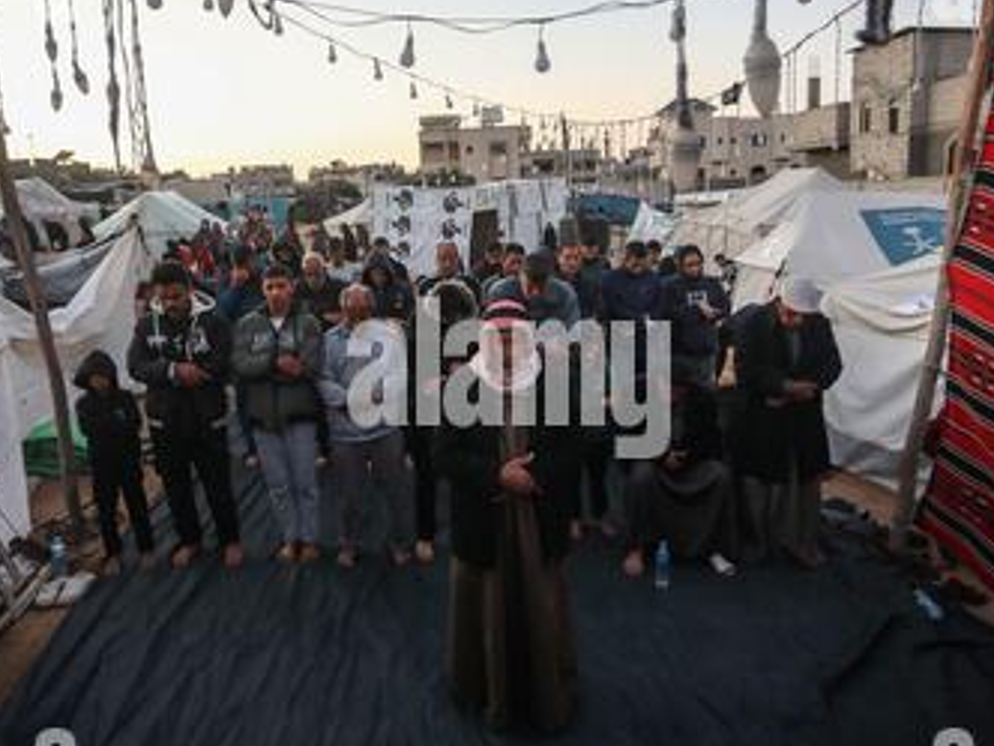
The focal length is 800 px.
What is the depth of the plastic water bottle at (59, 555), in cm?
506.6
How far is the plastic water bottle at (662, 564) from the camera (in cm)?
475.0
